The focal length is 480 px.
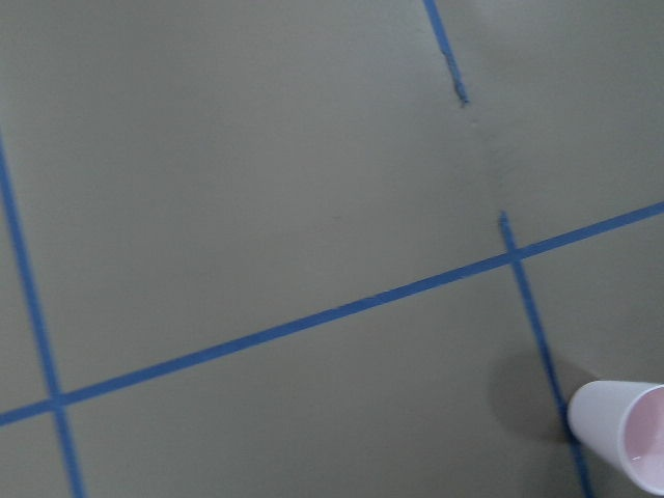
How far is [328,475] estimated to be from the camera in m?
0.398

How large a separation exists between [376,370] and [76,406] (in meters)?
0.245

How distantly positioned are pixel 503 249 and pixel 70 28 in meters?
0.427

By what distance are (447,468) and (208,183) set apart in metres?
0.317

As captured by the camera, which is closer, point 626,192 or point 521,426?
point 521,426

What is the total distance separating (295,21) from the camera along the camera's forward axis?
437mm

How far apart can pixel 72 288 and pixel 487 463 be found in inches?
14.84

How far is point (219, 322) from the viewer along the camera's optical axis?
0.403 m

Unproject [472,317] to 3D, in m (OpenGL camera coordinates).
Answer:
(0.123, -0.058, -0.423)

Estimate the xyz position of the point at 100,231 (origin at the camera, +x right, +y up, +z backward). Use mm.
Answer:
(-194, 17, -402)

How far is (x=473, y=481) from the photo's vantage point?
16.09 inches

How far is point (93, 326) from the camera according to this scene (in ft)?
1.292

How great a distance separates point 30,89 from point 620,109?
534mm

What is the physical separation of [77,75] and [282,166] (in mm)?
192

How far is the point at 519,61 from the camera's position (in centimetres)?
45.3

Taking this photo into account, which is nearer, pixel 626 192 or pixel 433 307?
pixel 433 307

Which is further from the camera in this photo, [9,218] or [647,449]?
[647,449]

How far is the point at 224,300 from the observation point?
1.330 ft

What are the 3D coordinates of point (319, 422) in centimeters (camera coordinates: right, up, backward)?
(-1.1, -14.2, -40.2)

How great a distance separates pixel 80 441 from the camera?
0.384 m

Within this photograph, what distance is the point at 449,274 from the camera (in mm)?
426
